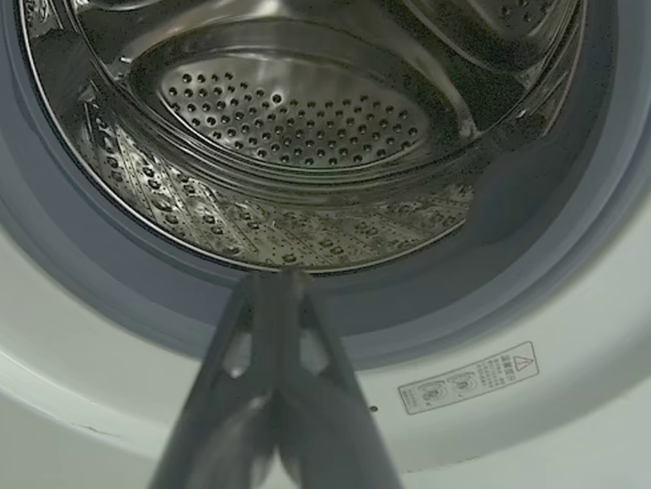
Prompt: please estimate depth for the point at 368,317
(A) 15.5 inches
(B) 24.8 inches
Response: A

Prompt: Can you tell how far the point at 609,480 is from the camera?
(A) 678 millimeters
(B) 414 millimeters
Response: B

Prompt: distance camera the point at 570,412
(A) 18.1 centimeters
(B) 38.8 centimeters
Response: B

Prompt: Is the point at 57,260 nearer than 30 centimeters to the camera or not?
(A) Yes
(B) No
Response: B

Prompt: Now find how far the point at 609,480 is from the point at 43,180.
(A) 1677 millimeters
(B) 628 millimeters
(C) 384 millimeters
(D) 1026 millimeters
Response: C

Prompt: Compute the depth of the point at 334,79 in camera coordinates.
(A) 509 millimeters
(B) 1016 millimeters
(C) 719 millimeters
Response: C

